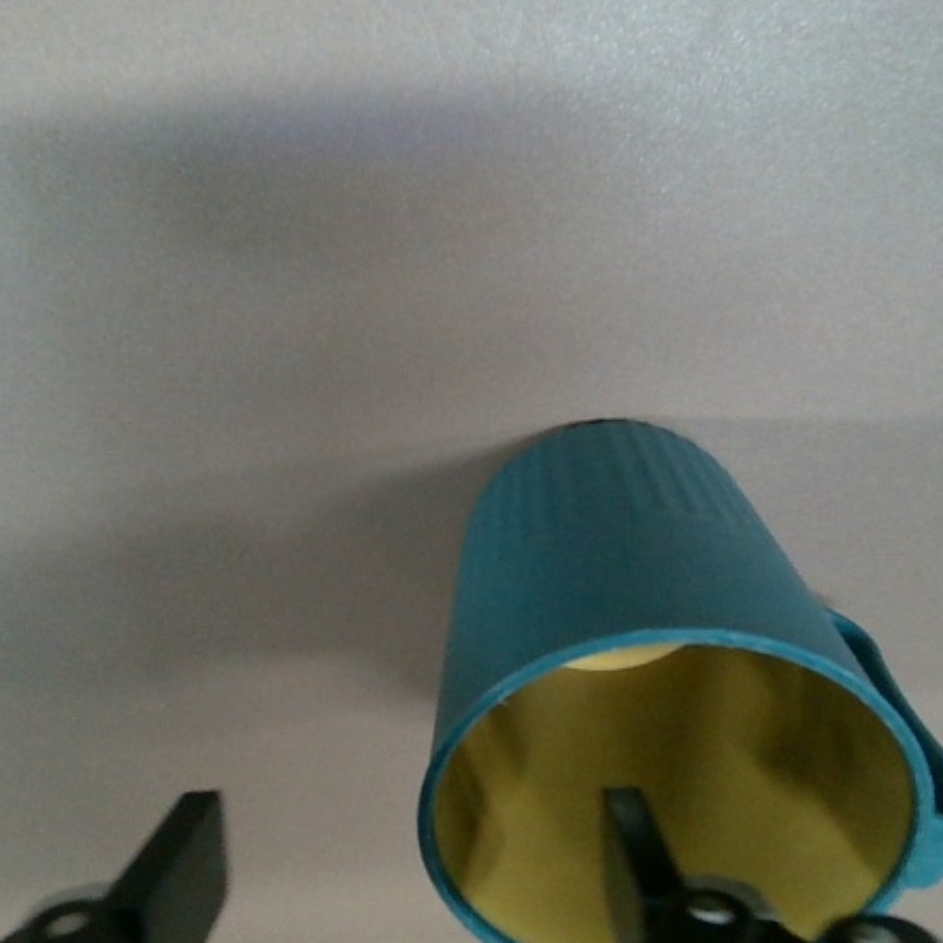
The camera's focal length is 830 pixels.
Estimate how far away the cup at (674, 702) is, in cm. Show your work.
Actual size: about 8.4 cm
Edge pixels: (429, 874), (819, 601)
Apparent size = sqrt((819 - 429)^2 + (874 - 601)^2) = 476 px
Distance = focal length * actual size / apparent size = 830 * 8.4 / 476 = 14.6 cm
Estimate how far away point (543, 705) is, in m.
0.22
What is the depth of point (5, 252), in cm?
19.1
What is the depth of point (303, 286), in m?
0.19
